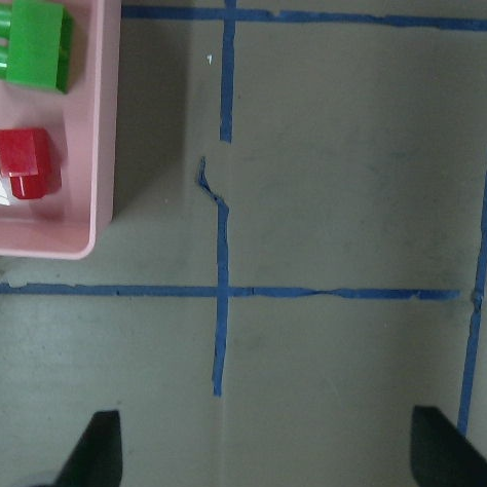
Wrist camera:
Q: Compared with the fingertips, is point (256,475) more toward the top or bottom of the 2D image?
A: Bottom.
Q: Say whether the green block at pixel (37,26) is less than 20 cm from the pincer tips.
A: No.
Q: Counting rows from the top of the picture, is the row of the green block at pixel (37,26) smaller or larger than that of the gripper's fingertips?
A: Smaller.
